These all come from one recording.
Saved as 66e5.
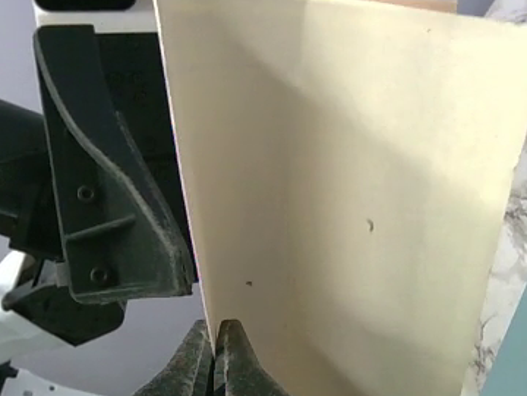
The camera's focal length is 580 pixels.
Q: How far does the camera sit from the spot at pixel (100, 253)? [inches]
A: 7.9 inches
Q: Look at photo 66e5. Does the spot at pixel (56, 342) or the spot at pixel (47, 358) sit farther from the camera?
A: the spot at pixel (47, 358)
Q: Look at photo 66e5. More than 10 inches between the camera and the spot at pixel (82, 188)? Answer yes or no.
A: no
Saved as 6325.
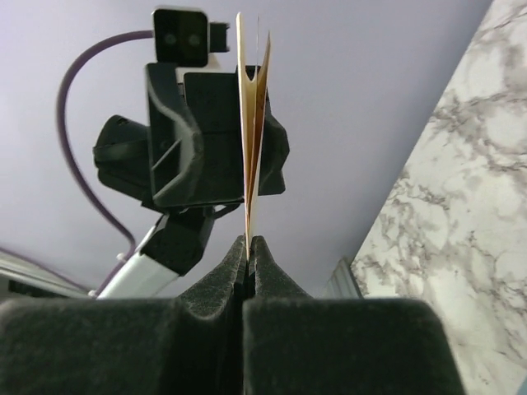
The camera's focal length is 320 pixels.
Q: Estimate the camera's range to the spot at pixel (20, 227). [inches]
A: 28.3 inches
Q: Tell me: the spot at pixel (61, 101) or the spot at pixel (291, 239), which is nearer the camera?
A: the spot at pixel (61, 101)
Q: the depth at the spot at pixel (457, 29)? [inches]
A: 23.0 inches
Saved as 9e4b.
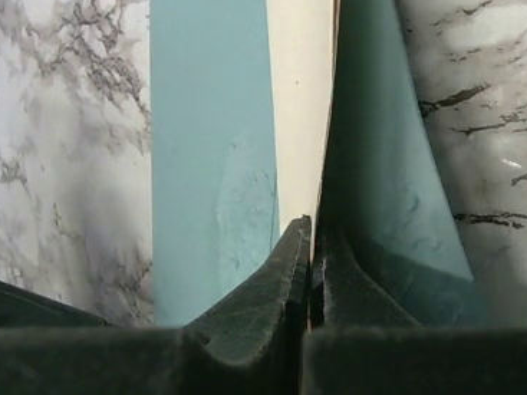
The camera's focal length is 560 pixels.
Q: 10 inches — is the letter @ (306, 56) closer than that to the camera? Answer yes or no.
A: yes
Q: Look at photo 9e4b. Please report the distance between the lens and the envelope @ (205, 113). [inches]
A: 8.2 inches
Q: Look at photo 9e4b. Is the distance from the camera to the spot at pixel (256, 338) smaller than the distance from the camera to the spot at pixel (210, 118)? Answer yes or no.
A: yes
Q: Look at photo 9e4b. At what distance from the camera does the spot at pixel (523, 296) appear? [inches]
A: 4.4 inches
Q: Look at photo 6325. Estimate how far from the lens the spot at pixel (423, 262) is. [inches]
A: 18.6 inches
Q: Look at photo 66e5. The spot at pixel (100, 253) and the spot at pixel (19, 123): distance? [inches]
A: 4.6 inches
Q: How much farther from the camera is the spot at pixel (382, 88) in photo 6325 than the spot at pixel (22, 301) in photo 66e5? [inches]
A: 10.8 inches
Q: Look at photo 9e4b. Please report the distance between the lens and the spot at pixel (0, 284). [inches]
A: 9.1 inches
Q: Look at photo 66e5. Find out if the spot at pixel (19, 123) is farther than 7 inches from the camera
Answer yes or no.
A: yes
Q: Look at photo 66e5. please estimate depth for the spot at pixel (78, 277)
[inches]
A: 7.8 inches
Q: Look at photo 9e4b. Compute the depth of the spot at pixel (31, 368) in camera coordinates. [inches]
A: 1.4 inches
